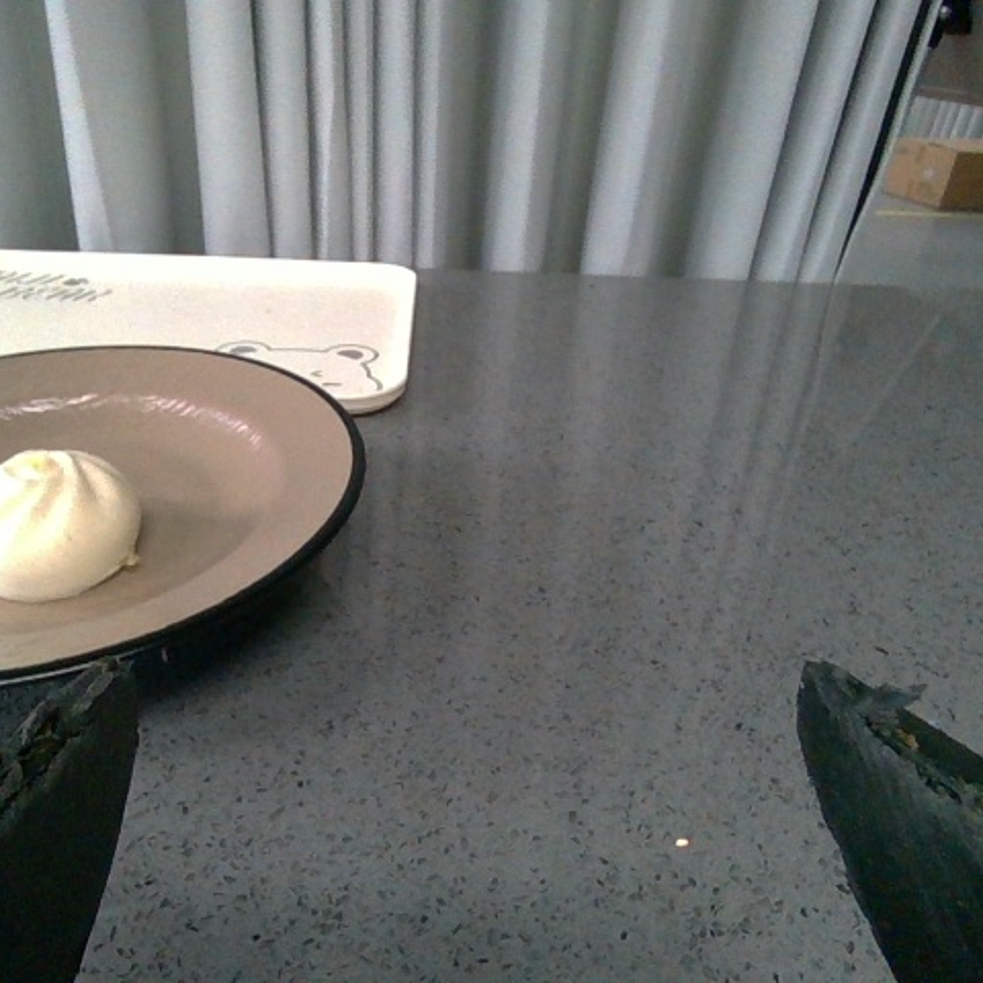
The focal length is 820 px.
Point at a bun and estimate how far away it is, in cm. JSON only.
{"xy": [46, 525], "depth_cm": 24.9}
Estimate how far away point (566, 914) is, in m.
0.195
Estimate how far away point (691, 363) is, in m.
0.527
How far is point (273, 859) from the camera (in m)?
0.207
